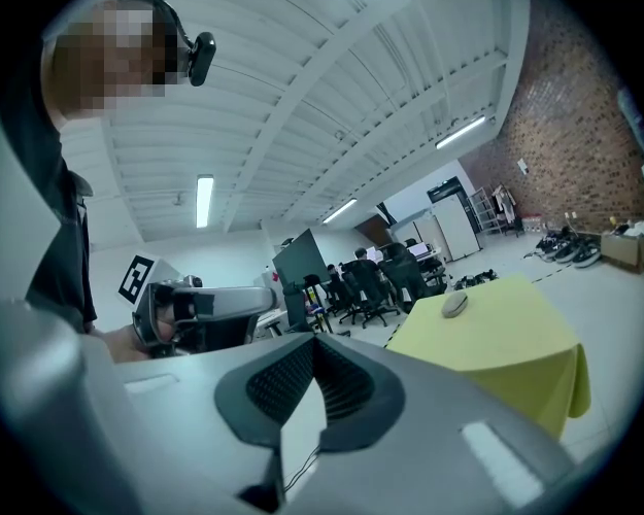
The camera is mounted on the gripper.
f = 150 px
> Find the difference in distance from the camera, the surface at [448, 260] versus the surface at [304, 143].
Estimated 2.07 metres.
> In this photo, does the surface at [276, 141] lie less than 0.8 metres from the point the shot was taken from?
No
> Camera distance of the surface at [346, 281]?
Looks like 2.58 metres.
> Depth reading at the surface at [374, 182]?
Its depth is about 3.75 metres.
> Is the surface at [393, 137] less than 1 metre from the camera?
No
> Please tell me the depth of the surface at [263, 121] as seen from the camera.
Somewhere near 1.35 metres.
